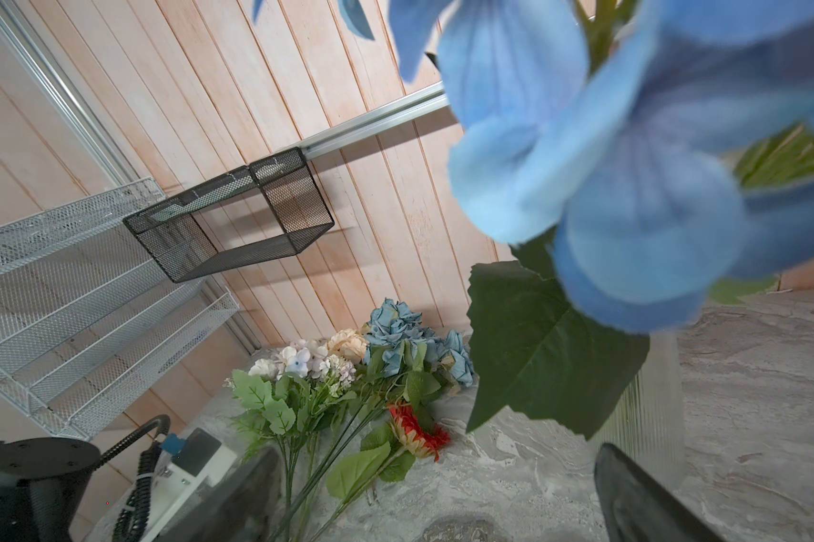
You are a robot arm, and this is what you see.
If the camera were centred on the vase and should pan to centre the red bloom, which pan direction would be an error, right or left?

right

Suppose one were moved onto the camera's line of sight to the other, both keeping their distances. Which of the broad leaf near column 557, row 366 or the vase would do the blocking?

the broad leaf

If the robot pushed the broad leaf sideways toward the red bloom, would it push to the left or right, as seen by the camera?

left

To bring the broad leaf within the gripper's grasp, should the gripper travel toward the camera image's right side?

yes

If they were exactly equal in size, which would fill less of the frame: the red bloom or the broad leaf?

the red bloom

